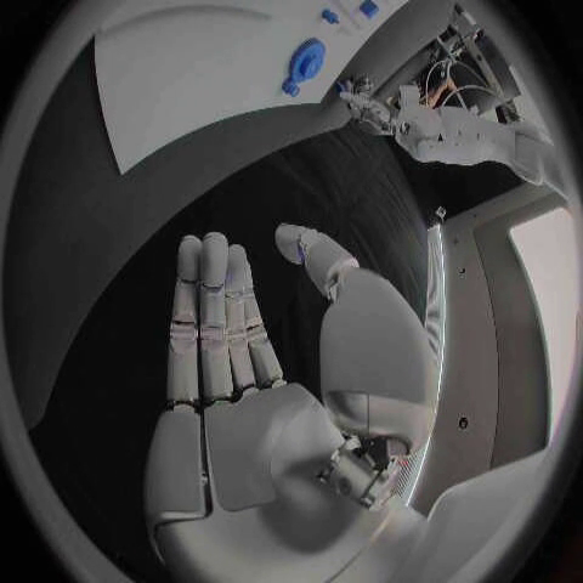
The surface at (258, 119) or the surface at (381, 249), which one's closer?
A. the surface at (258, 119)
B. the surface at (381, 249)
A
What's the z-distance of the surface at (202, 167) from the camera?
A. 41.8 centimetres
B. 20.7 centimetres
B
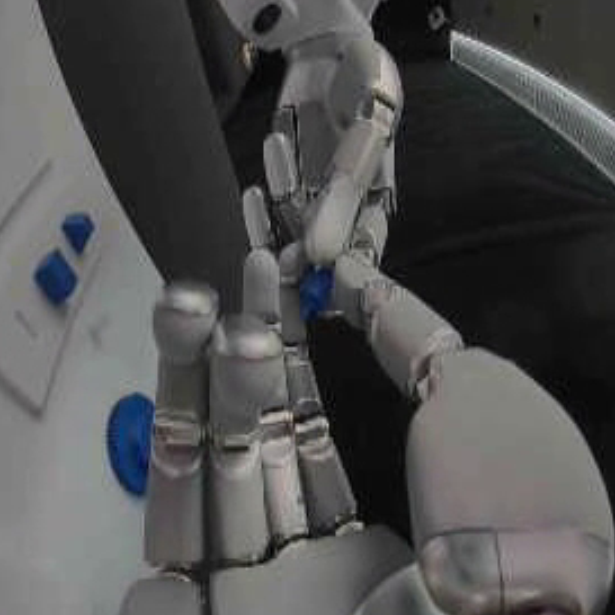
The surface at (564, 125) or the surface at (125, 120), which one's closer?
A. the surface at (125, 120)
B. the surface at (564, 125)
A
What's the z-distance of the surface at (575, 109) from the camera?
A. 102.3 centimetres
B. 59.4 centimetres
A
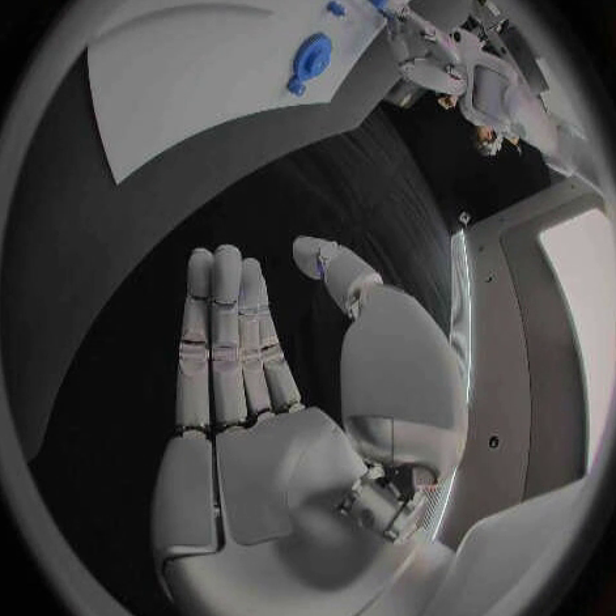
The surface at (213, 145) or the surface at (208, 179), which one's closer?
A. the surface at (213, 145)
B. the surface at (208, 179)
A
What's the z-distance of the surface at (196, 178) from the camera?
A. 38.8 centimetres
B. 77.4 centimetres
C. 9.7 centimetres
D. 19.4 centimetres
D
